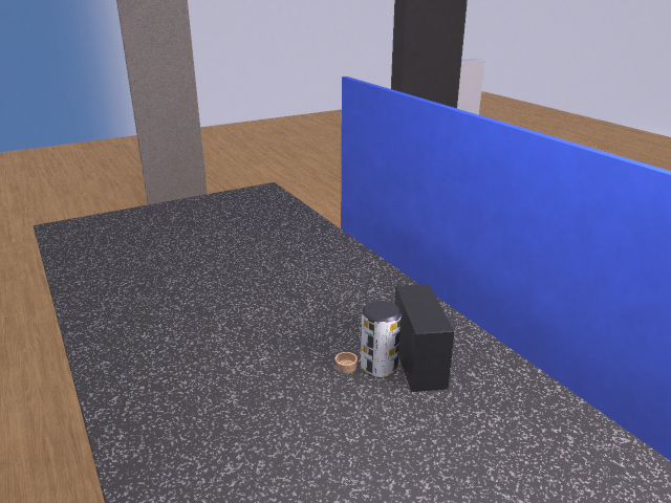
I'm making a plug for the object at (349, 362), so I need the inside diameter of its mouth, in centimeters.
3

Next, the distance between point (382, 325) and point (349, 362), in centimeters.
13

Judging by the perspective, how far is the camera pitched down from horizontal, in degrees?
26

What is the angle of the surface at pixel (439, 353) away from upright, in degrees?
0

